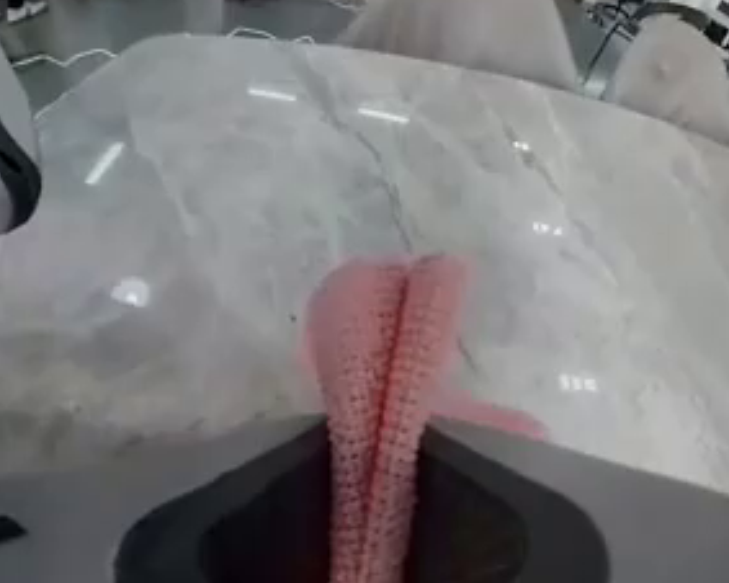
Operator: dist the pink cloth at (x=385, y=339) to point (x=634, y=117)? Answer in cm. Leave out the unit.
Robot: 42.9
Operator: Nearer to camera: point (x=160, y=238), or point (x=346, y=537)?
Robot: point (x=346, y=537)
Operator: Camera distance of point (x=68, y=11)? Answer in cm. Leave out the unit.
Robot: 169.2
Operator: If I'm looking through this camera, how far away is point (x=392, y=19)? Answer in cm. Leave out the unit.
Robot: 48.4
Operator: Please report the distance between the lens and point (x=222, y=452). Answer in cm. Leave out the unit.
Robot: 8.7
